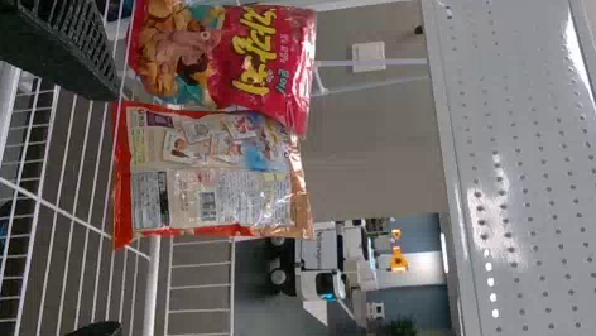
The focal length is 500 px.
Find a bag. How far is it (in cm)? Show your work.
Pixel: (214, 57)
Edges: (132, 36), (311, 74)
Apparent span = √((311 - 132)² + (74 - 36)²) = 183 px
Actual span ≈ 21.4 cm
Depth = focal length × actual span / apparent span = 500 × 21.4 / 183 = 58.5 cm
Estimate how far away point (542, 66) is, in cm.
58.1
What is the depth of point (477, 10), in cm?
62.0
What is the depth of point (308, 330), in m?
6.316
